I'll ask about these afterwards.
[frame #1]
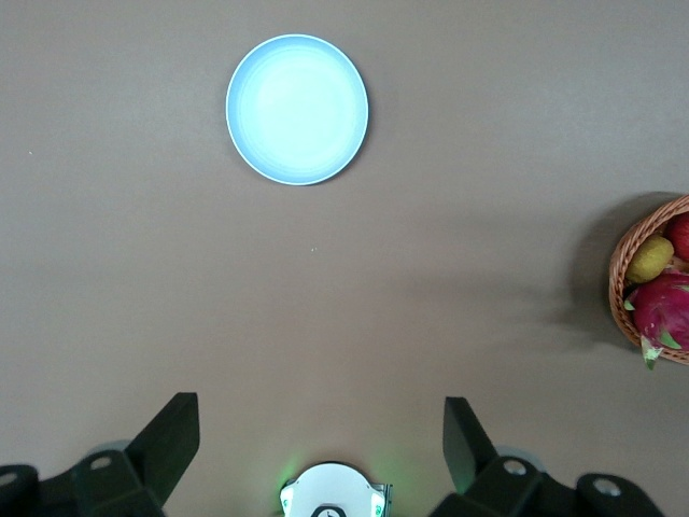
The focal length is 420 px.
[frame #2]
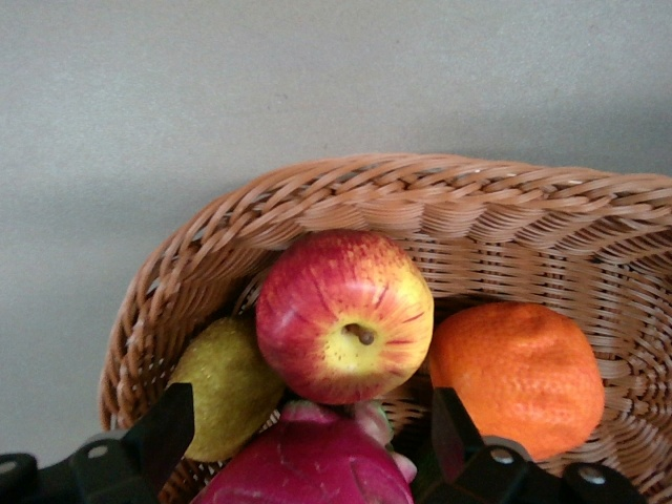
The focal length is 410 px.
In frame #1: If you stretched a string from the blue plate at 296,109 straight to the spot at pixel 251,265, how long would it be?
24.6 cm

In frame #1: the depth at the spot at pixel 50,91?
60.6 cm

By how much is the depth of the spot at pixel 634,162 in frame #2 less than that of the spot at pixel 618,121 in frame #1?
38.5 cm

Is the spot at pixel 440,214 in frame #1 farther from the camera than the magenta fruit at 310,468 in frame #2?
yes

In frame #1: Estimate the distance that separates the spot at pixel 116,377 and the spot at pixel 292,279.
36.4 cm

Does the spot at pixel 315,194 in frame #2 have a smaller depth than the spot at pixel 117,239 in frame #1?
yes

